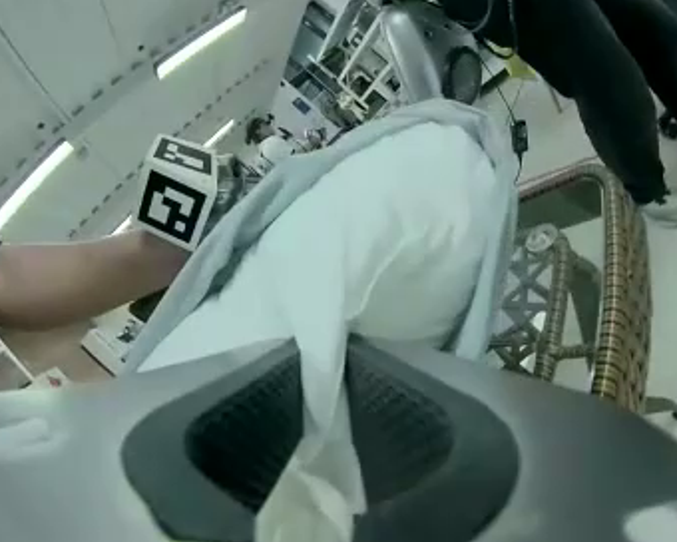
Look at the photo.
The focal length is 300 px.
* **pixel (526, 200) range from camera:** 28.8 centimetres.
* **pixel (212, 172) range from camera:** 23.5 centimetres.
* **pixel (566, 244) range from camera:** 21.2 centimetres.
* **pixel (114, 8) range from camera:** 135.6 centimetres.
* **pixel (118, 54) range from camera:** 178.5 centimetres.
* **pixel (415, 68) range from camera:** 64.3 centimetres.
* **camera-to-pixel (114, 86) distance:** 204.5 centimetres.
